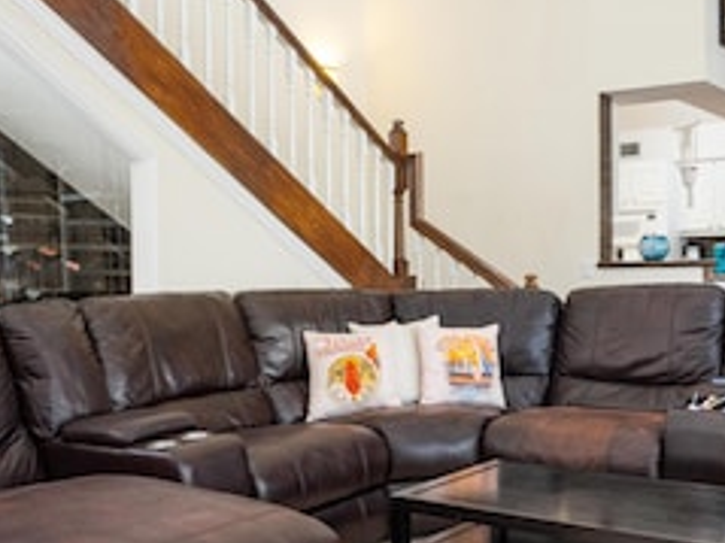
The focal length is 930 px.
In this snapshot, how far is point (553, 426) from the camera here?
11.7ft

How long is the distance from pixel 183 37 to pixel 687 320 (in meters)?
3.02

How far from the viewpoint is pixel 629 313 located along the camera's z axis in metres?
4.14

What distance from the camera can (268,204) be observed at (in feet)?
15.8

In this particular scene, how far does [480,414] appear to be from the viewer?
3.85m

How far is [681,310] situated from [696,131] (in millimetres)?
6245

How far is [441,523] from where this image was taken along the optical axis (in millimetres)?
3365

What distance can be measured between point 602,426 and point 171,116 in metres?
2.37

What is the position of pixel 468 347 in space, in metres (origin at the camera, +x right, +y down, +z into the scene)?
(0.49, 0.35, 4.20)

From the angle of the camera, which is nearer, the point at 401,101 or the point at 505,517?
the point at 505,517

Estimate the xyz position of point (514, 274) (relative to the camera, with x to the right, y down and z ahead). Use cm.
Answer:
(109, 3, 651)

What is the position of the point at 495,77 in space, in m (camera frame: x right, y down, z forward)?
(0.97, -1.37, 6.58)

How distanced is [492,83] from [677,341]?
3.16 meters

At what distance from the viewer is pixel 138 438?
3023mm

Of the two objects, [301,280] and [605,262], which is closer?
[301,280]

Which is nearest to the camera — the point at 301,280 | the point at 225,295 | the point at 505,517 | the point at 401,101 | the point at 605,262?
the point at 505,517

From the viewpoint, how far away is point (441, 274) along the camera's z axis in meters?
6.32

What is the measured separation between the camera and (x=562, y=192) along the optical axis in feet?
20.5

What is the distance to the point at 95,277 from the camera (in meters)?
4.89

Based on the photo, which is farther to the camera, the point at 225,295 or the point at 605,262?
the point at 605,262

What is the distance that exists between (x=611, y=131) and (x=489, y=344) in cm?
248

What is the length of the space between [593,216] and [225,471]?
3.80 m

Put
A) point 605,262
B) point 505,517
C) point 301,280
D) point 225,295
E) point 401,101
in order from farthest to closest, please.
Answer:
point 401,101 → point 605,262 → point 301,280 → point 225,295 → point 505,517
